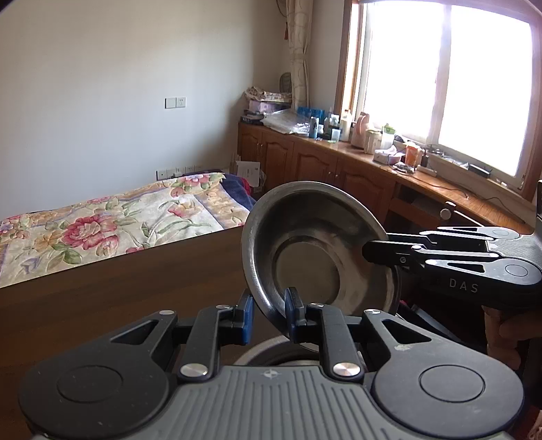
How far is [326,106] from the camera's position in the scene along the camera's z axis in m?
1.842

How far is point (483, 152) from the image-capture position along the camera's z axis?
42.86 inches

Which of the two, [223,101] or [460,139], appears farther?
[223,101]

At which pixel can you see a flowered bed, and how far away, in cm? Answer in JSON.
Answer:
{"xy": [96, 223], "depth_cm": 93.1}

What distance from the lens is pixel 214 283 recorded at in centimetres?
37.0

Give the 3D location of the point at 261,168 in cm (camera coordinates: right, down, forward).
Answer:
(-7.5, -41.9, 205.1)

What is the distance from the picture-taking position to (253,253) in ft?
0.515

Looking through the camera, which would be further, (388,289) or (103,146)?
(103,146)

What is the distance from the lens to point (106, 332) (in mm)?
255

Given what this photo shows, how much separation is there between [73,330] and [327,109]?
6.624ft

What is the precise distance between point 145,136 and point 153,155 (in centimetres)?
18.3

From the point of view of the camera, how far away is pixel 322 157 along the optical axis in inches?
59.30

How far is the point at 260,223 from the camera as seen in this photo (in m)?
0.170

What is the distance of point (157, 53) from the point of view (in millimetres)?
1510

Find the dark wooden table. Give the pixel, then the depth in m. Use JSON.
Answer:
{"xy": [113, 296], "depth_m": 0.310}

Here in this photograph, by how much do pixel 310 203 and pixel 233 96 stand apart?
7.104 feet

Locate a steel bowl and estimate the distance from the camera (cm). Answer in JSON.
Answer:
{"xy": [304, 268], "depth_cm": 20.1}

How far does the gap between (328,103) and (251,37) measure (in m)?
0.933

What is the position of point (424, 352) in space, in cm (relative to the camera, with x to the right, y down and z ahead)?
(4.6, 3.8, 5.9)

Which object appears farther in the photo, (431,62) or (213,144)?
(213,144)
